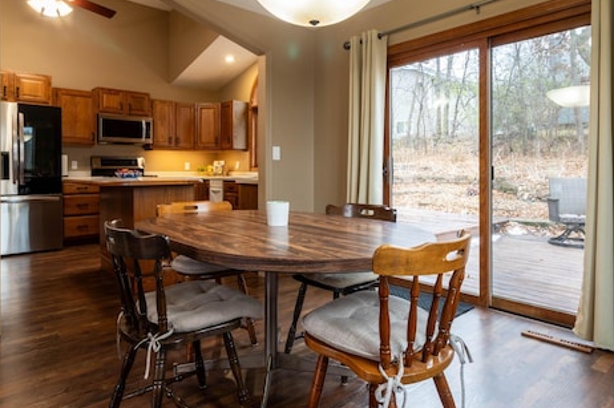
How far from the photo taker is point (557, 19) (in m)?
2.64

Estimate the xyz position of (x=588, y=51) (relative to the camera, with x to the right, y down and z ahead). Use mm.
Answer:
(1754, -963, 2584)

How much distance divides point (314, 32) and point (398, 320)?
133 inches

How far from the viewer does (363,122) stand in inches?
140

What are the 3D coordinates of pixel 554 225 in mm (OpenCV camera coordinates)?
(1669, 136, 2857)

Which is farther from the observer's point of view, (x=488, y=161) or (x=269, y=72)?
(x=269, y=72)

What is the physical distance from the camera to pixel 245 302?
1673mm

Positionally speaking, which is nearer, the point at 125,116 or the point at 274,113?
the point at 274,113

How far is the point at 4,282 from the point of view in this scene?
3.49 meters

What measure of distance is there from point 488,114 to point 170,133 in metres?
4.72

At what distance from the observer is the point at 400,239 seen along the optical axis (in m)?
1.66

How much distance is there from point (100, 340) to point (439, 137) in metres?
2.89

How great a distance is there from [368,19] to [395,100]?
2.60ft

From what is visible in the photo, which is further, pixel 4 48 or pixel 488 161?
pixel 4 48

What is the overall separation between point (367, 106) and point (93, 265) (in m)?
3.23

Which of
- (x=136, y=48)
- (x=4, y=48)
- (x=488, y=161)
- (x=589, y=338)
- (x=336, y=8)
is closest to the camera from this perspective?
(x=336, y=8)

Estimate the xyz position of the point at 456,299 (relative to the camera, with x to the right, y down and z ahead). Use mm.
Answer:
(468, 299, 1330)

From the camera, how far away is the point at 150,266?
318 centimetres

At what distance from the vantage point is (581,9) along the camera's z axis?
2531 mm

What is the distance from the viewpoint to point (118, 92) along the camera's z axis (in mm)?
5664

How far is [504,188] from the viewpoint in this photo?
3.06m

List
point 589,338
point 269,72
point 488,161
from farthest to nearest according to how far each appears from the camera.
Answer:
point 269,72
point 488,161
point 589,338

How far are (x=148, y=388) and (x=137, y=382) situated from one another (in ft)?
0.97
